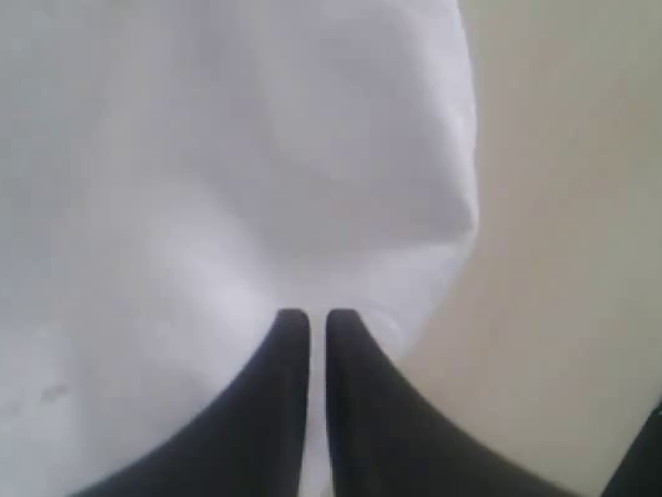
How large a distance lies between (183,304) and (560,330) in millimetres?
132

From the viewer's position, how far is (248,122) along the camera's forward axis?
180mm

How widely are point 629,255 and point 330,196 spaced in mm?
117

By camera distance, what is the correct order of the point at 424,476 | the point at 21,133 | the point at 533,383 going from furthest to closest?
the point at 533,383 → the point at 21,133 → the point at 424,476

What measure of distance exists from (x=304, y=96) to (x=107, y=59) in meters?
0.056

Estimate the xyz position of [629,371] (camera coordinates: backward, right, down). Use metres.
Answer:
(-0.232, 0.111, 0.046)

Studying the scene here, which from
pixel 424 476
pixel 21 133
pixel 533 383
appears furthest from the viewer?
pixel 533 383

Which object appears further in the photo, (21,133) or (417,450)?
(21,133)

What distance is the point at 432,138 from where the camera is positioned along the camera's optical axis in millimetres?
197

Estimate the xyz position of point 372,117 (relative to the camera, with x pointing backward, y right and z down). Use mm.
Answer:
(-192, 13, -41)

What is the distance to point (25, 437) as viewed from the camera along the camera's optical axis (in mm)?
169

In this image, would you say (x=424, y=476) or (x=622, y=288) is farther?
(x=622, y=288)

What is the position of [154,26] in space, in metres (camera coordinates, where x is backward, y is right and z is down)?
(-0.169, -0.049, -0.062)

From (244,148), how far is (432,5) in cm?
7.7

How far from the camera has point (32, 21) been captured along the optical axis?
0.161m

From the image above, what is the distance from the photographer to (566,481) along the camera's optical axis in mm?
226

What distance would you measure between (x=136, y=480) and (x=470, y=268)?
0.514 feet

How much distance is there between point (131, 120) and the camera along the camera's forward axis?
17.0 centimetres

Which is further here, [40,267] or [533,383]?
[533,383]

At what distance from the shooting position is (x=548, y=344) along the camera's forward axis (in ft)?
0.717

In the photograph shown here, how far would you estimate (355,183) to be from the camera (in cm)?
19.3

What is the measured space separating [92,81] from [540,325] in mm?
164

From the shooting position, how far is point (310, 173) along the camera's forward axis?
0.189 m
